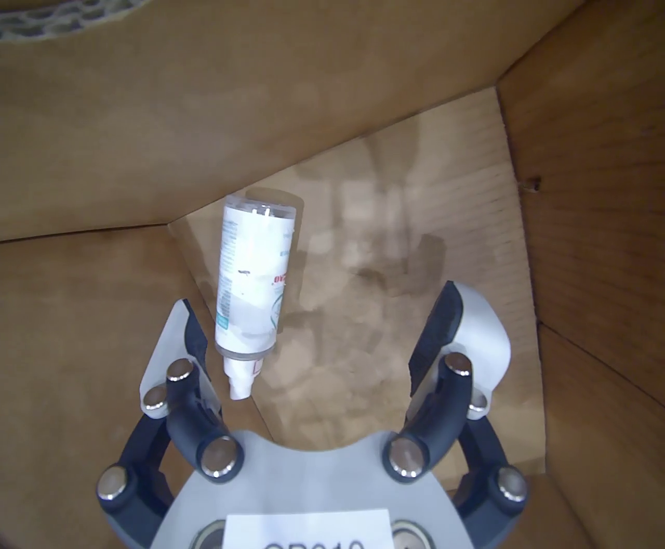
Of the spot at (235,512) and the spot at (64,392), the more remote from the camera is the spot at (64,392).
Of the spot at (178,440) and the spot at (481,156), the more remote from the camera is the spot at (481,156).
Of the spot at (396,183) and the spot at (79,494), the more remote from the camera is the spot at (396,183).
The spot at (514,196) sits 5.6 inches from the camera.
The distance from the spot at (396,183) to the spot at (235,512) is 6.2 inches.
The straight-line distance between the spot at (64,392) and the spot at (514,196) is 9.9 inches.
